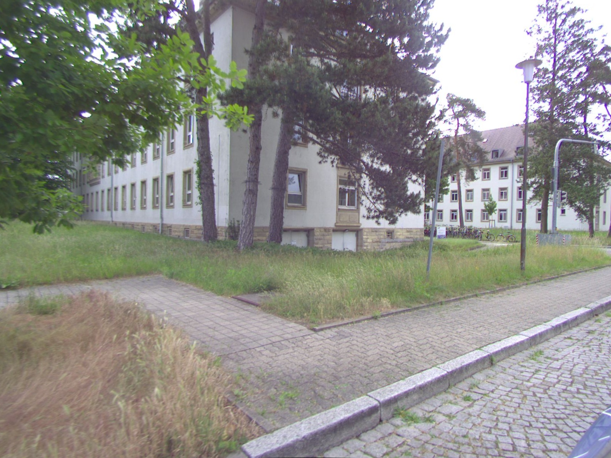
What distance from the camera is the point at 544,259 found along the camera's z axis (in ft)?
40.5

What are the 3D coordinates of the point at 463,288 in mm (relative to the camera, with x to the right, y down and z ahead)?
(3099, 1126, 7391)

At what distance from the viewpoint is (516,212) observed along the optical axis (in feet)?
202

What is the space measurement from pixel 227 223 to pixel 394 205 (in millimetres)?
8201

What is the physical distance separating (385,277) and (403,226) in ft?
70.0

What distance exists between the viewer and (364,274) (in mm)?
6971

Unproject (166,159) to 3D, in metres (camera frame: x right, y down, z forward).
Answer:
(-9.25, -4.47, 25.35)

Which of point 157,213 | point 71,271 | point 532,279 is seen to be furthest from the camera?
point 157,213

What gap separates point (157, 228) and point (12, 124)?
2535 cm

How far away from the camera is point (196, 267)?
9.07 m

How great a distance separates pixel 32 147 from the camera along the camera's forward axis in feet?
9.61

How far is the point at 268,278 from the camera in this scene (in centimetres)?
699

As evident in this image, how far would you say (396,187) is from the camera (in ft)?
51.7

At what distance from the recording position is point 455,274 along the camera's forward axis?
8396mm

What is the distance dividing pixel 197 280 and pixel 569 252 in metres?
14.3

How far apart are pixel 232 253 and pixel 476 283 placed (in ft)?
24.2

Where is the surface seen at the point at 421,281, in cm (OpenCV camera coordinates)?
(202, 87, 656)

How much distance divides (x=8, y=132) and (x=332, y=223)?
67.6 feet

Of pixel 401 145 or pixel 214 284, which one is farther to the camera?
pixel 401 145

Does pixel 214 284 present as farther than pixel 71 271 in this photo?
No

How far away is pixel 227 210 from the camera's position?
1866cm

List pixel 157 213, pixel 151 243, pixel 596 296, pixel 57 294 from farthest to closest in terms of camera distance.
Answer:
pixel 157 213 → pixel 151 243 → pixel 596 296 → pixel 57 294
